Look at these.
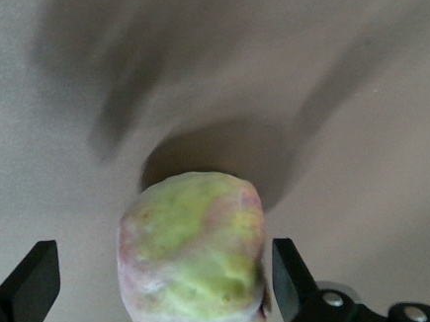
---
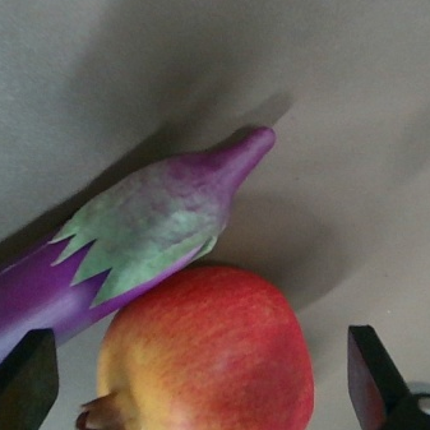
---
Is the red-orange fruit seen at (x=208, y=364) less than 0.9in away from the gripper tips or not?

Yep

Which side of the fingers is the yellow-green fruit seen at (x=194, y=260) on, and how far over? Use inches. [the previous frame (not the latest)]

Right by 0.5in

